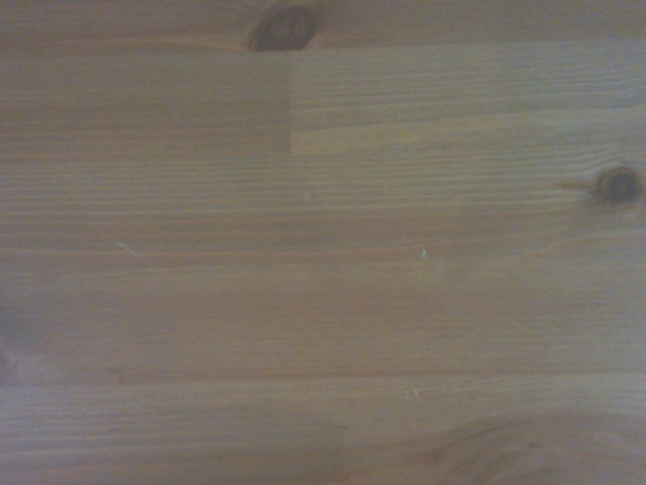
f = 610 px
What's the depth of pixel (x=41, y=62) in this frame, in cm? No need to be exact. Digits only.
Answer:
27
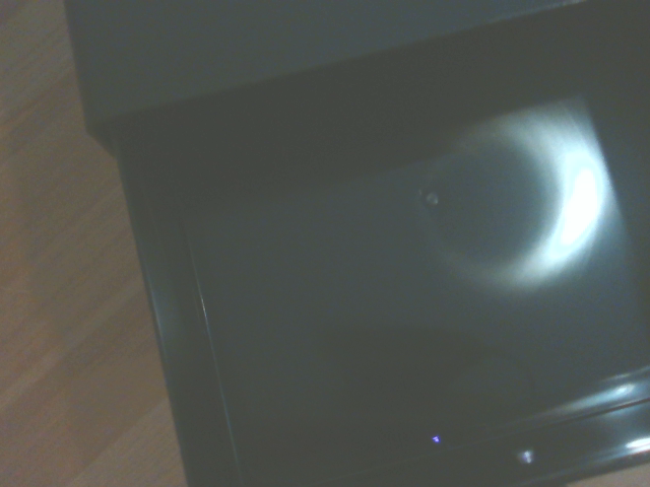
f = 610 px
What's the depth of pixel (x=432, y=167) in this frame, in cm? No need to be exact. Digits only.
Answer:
29
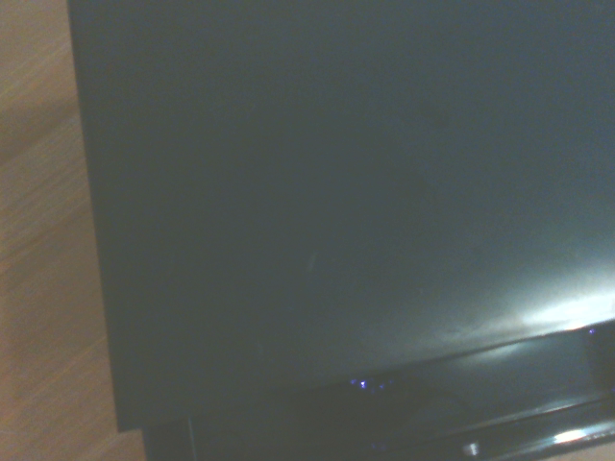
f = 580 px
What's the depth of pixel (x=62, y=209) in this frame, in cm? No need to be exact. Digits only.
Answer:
30
